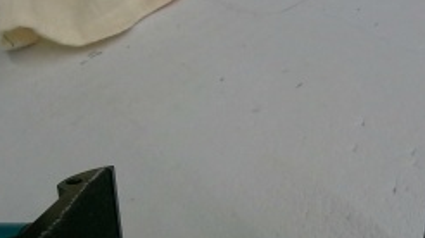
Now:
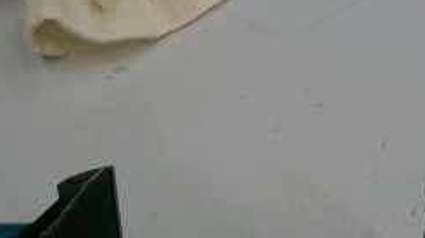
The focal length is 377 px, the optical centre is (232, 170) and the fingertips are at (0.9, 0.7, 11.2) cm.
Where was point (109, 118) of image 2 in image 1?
[84, 103]
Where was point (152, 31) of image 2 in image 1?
[127, 23]
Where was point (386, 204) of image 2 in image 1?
[367, 182]
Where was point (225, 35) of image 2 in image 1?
[202, 17]
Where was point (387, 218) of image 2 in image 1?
[368, 196]
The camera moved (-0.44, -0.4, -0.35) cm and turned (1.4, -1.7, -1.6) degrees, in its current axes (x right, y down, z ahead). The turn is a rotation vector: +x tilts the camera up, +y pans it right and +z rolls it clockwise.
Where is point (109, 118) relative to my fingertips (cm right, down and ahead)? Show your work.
Match in image 1: (84, 103)
Lens distortion: small
Corrected for the turn = (84, 103) rotated by (-1.4, 1.7, 1.6) degrees = (99, 109)
Parallax in x = 99 - 109 = -10 px
Pixels from centre = 99 - 232 = -133 px
Depth = (focal length * move right - pixels from centre * move ahead) / parallax = (377 * (-0.44) - (-133) * (-0.35)) / (-10) = (-165.88 - 46.55) / (-10) = -212.43 / (-10) = 21.2 cm
Right of the camera = (x - centre x) * depth / focal length = (109 - 232) * 21.2 / 377 = -6.9 cm
Down from the camera = (y - centre y) * depth / focal length = (118 - 170) * 21.2 / 377 = -2.9 cm
Offset = (right, down, depth) - fingertips = (-6.9, -2.9, 21.2) - (0.9, 0.7, 11.2) = (-7.8, -3.6, 10.0) cm
Between the fingers? no
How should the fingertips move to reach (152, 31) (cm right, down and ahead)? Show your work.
Match in image 1: (127, 23)
Lens distortion: small
Corrected for the turn = (127, 23) rotated by (-1.4, 1.7, 1.6) degrees = (144, 32)
Parallax in x = 144 - 152 = -8 px, too small to triangulate
Depth by eye ≈ 25.2 cm
Right of the camera = (x - centre x) * depth / focal length = (152 - 232) * 25.2 / 377 = -5.3 cm
Down from the camera = (y - centre y) * depth / focal length = (31 - 170) * 25.2 / 377 = -9.3 cm
Offset = (right, down, depth) - fingertips = (-5.3, -9.3, 25.2) - (0.9, 0.7, 11.2) = (-6.2, -10.0, 14.0) cm
Between the fingers? no
